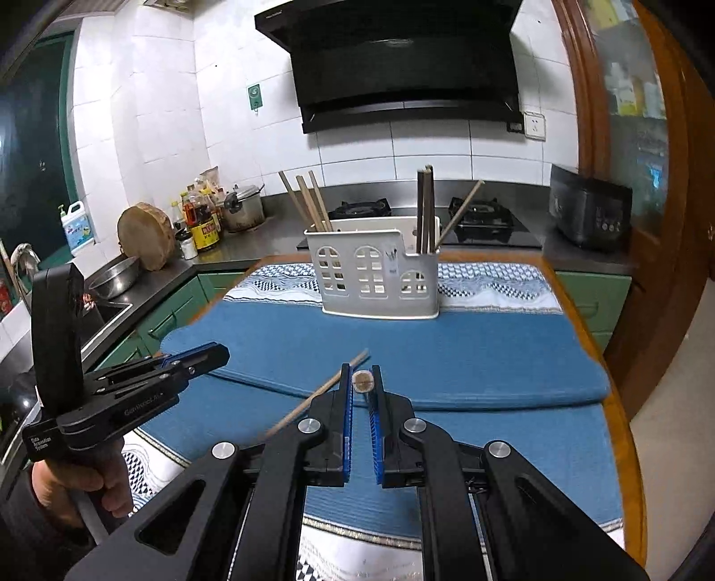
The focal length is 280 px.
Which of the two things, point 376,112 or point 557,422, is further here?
point 376,112

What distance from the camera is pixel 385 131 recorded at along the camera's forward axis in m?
0.98

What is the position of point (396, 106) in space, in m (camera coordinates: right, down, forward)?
(0.159, -0.780, 0.873)

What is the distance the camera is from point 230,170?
4.010ft

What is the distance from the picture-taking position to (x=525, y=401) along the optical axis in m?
0.25

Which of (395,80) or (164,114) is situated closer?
(395,80)

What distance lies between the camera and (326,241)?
0.39 meters

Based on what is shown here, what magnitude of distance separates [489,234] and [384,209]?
38.9 centimetres

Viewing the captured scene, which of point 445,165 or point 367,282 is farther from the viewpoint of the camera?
point 445,165

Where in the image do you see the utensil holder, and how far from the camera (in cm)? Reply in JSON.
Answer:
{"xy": [351, 277], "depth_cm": 40.9}

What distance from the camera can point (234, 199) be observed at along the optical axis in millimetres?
1024

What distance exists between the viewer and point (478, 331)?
0.37m

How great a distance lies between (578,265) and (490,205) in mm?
401

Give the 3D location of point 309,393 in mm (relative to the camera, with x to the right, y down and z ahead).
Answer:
(-56, 108, 320)

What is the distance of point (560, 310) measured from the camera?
1.209 feet

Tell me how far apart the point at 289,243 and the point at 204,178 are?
75.8cm

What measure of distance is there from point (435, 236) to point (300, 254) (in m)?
0.53

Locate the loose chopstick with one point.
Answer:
(322, 388)

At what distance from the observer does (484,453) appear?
0.07 metres
